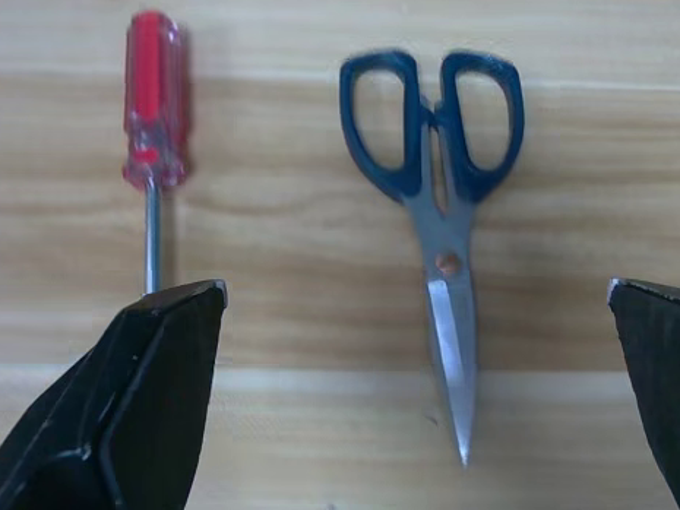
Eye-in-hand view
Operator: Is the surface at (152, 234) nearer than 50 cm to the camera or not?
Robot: yes
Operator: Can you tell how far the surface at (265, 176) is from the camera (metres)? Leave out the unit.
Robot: 0.241
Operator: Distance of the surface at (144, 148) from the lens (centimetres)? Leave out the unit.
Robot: 22.7
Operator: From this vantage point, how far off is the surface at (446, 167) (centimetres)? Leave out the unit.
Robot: 23.6
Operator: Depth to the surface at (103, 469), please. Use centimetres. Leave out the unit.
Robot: 6.2
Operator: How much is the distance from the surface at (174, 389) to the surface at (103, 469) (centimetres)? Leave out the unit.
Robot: 1.7
